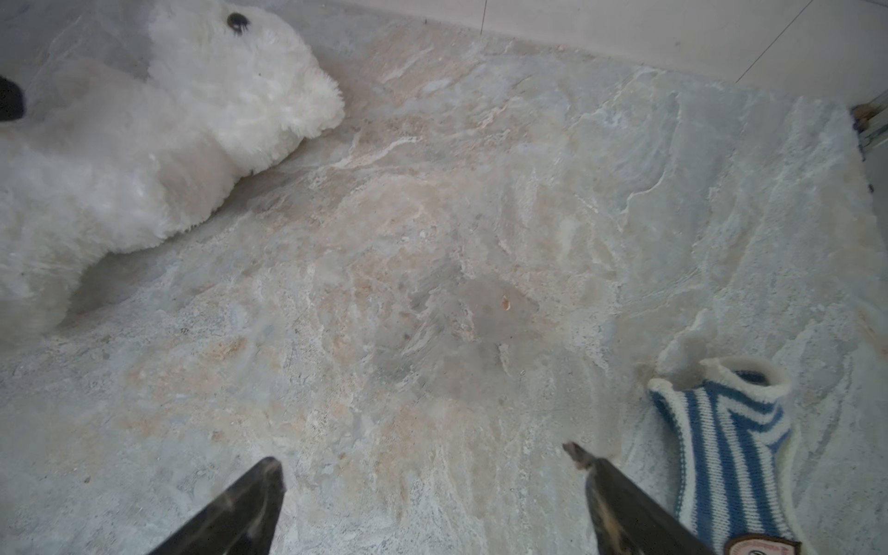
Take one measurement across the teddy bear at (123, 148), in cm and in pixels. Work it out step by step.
Real size ~ 14.2 cm
Endpoints: (66, 65), (182, 232)
Apparent size = sqrt((182 - 66)**2 + (232 - 65)**2) = 203 px
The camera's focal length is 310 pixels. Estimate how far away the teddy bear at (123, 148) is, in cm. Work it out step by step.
Distance from the camera = focal length * real size / apparent size = 310 * 14.2 / 203 = 21.7 cm
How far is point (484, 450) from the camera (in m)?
0.23
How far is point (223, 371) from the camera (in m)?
0.24
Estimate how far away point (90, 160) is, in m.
0.20
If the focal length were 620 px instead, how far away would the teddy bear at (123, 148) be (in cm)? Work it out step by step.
Distance from the camera = focal length * real size / apparent size = 620 * 14.2 / 203 = 43.4 cm
